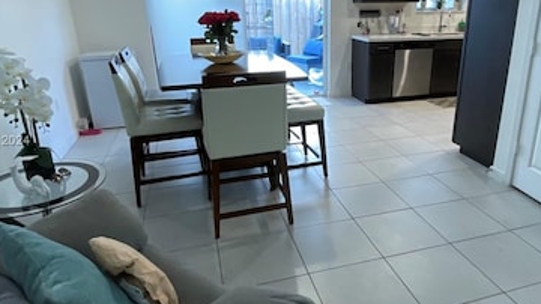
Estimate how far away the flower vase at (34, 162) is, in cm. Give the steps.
Edges: (17, 156), (52, 156)
Physical size ≈ 14.7 cm
Size in the image = 52 - 17 = 35 px
Focal length ≈ 390 px
Distance from the camera = focal length · physical size / size in the image = 390 · 14.7 / 35 = 163.8 cm
